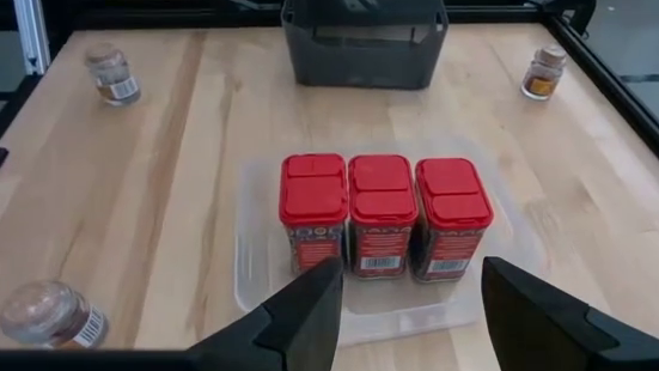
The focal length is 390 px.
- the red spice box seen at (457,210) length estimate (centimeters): 9.9
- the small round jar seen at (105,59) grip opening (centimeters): 3.8
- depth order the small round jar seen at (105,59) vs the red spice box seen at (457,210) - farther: small round jar
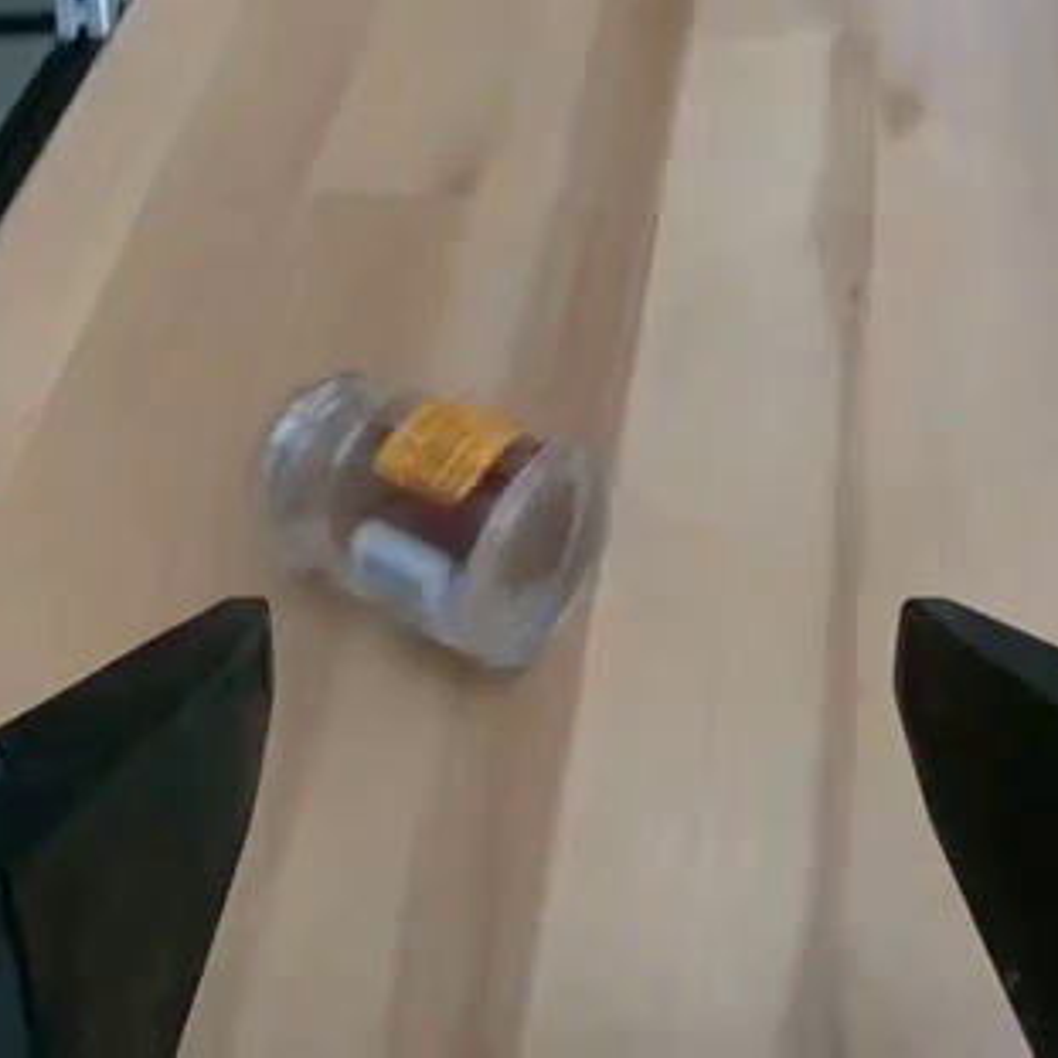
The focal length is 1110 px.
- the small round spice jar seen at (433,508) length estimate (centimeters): 6.4
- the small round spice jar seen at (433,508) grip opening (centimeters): 3.8
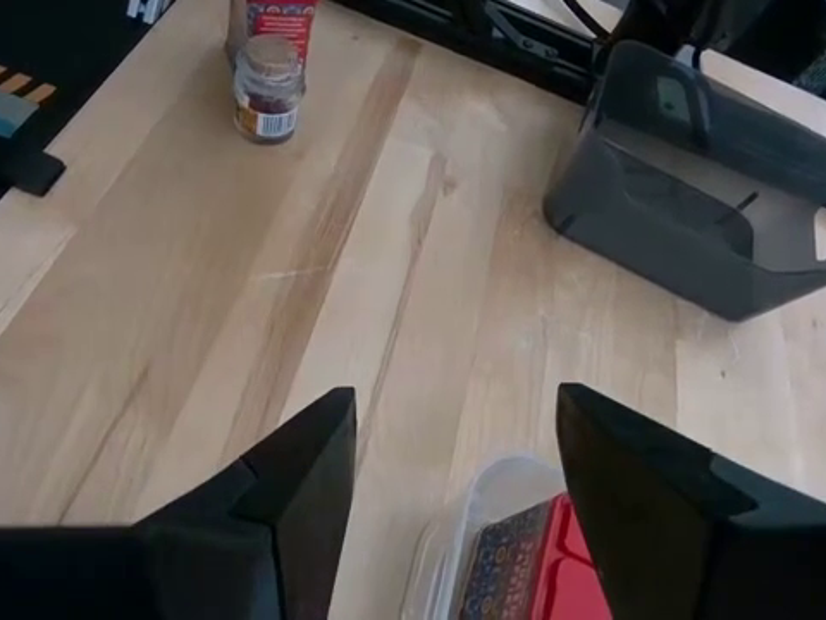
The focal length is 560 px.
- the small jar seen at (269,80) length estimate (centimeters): 6.5
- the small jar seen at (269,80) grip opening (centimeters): 4.2
